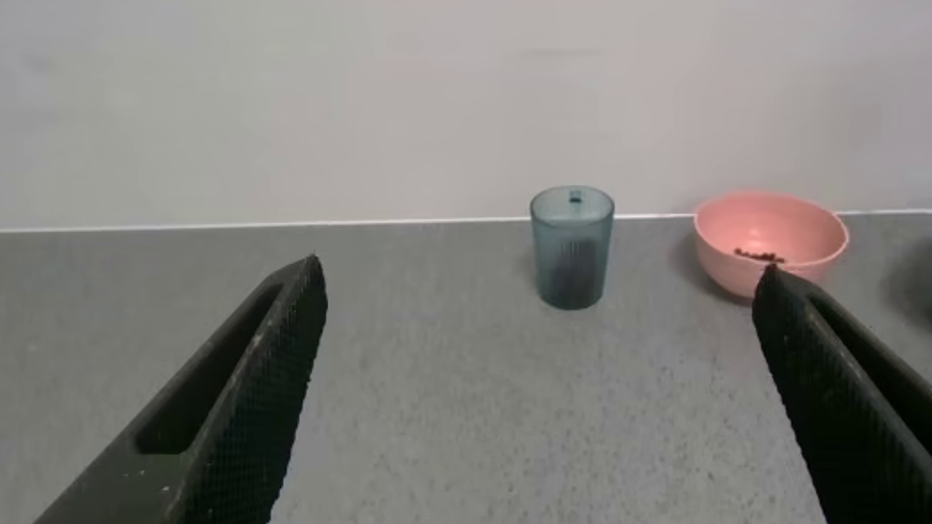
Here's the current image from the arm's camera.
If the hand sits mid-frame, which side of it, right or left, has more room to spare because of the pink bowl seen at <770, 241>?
Left.

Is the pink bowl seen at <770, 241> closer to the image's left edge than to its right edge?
No.

